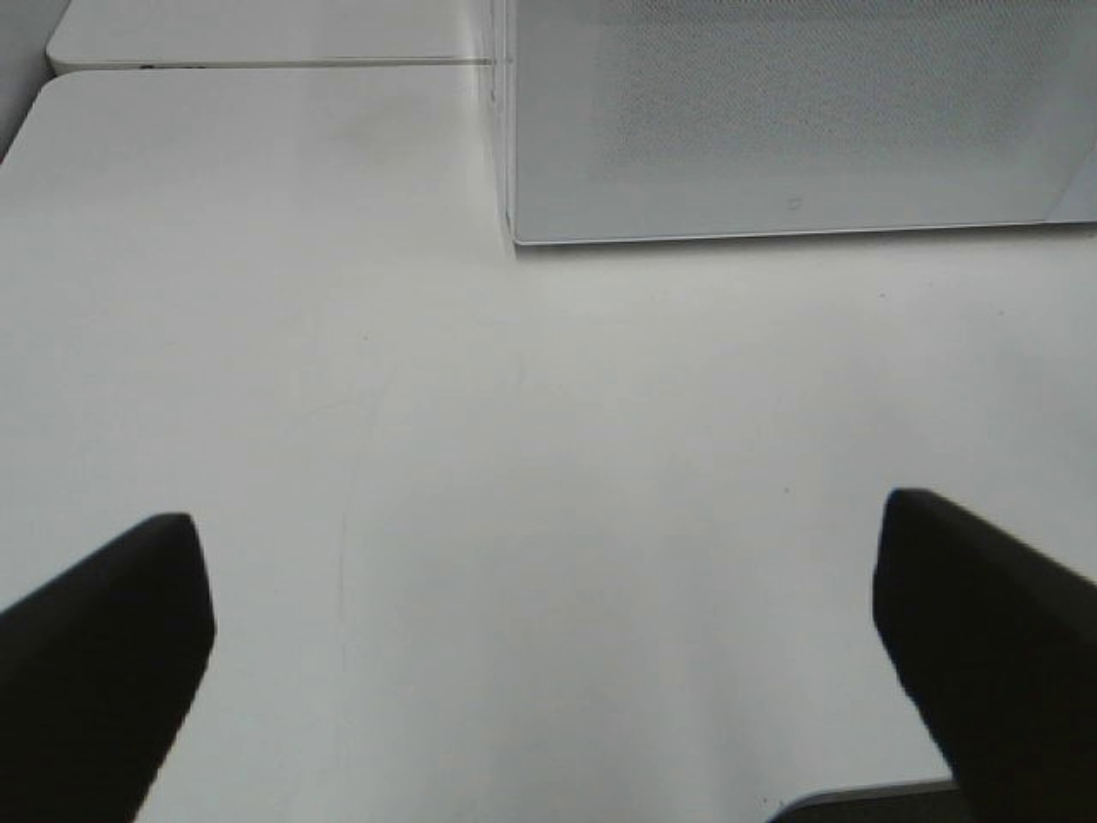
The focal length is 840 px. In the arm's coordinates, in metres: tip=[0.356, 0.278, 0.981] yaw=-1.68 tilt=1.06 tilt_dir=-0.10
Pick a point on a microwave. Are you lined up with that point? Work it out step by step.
Microwave: at (657, 119)
Going straight down, the gripper lands: below the image
Error right in the image ~ 0.066 m
Error up in the image ~ 0.366 m
Image right, in the arm's axes = (cos(yaw), sin(yaw)) = (cos(-1.68), sin(-1.68)) = (-0.109, -0.994)
Image up, in the arm's axes = (-sin(yaw), cos(yaw)) = (0.994, -0.109)
Move = error right * image right + error up * image up = 0.066 * (-0.109, -0.994) + 0.366 * (0.994, -0.109) = (0.357, -0.105) m
Goal = tip + move = (0.356, 0.278) + (0.357, -0.105) = (0.713, 0.173) m
Length of the move = sqrt(0.357**2 + (-0.105)**2) = 0.372 m
Lined up (within 0.02 m)? 0.372 >= 0.02, so no
